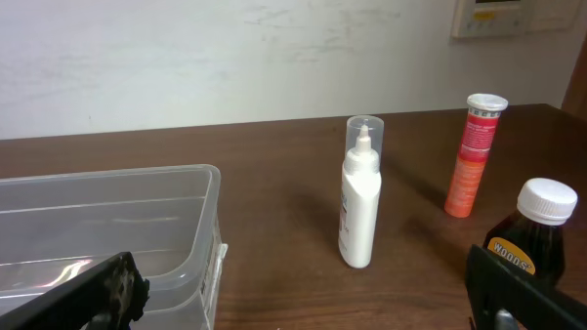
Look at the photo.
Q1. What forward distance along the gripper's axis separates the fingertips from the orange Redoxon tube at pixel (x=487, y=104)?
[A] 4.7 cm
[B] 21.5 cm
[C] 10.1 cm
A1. [B] 21.5 cm

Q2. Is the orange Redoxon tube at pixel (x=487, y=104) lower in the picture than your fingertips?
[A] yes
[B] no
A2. [B] no

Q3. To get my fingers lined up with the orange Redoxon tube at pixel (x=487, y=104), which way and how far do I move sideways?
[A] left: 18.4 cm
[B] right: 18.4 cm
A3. [B] right: 18.4 cm

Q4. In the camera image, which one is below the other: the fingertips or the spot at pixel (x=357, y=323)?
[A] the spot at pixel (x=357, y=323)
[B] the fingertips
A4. [A] the spot at pixel (x=357, y=323)

